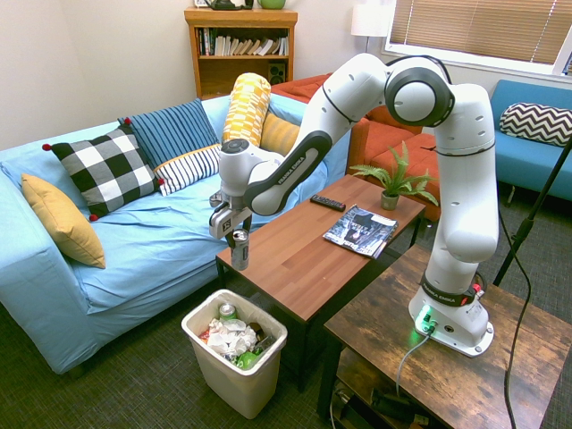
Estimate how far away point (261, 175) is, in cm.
83.5
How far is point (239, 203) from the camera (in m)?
0.93
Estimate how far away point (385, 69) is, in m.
0.70
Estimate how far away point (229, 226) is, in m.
0.98
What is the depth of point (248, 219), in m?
1.06
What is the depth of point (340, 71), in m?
0.72
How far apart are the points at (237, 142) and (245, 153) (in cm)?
4.4
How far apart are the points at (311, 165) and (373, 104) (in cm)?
17.8
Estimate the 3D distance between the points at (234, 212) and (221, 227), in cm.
5.6
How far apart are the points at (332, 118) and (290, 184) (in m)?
0.17
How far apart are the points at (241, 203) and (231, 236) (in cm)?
13.3
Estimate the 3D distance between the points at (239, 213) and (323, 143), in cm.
35.5
